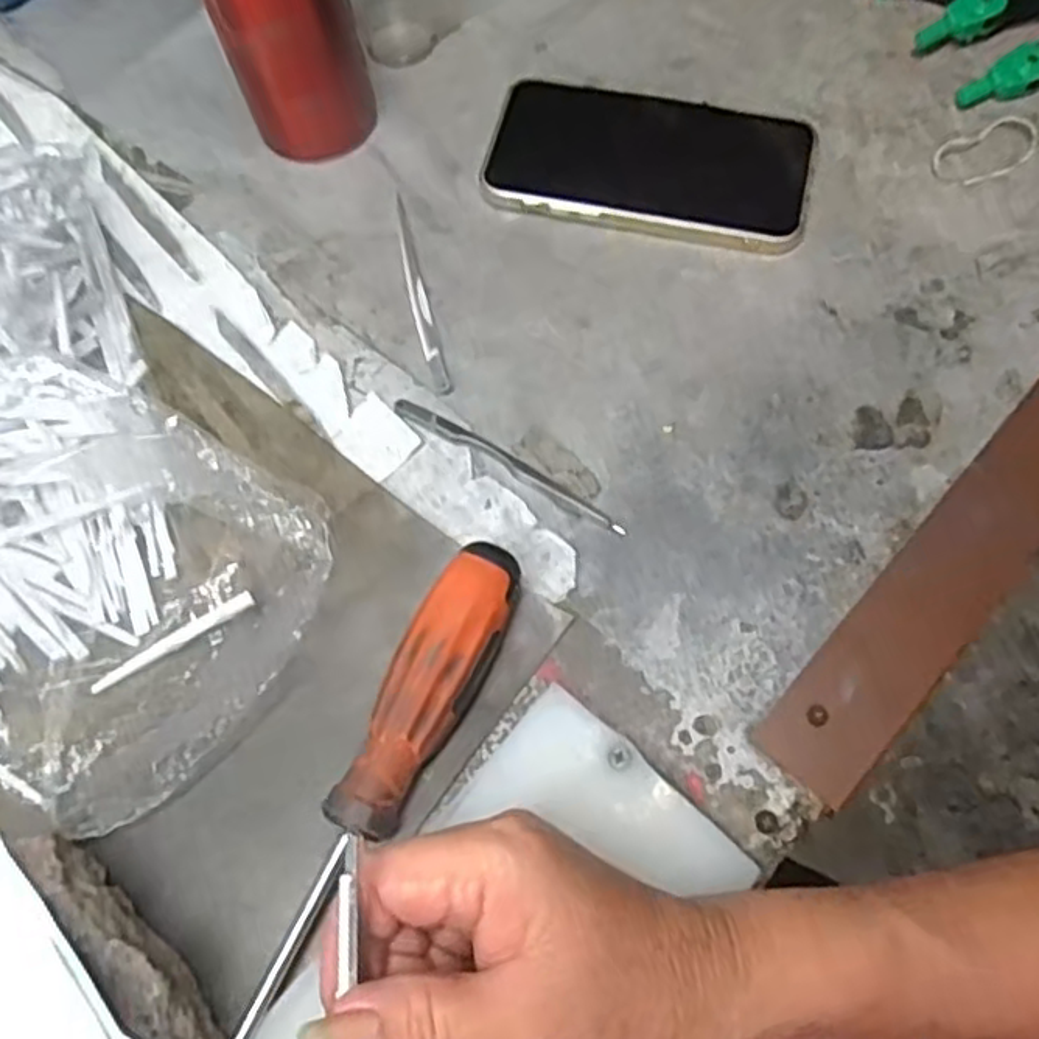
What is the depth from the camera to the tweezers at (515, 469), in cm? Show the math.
Opposite edges: (394, 402), (623, 528)
Real size across the view ≈ 10.7 cm
Apparent size = sqrt((623 - 394)^2 + (528 - 402)^2) = 261 px
Focal length ≈ 900 px
Distance = focal length * real size / apparent size = 900 * 10.7 / 261 = 36.9 cm
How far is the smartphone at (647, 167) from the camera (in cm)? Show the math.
Opposite edges: (491, 139), (807, 190)
Real size across the view ≈ 15.0 cm
Apparent size = sqrt((807 - 491)^2 + (190 - 139)^2) = 320 px
Distance = focal length * real size / apparent size = 900 * 15.0 / 320 = 42.2 cm
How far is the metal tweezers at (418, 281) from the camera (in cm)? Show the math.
Opposite edges: (395, 192), (447, 394)
Real size across the view ≈ 9.3 cm
Apparent size = sqrt((447 - 395)^2 + (394 - 192)^2) = 209 px
Distance = focal length * real size / apparent size = 900 * 9.3 / 209 = 40.0 cm
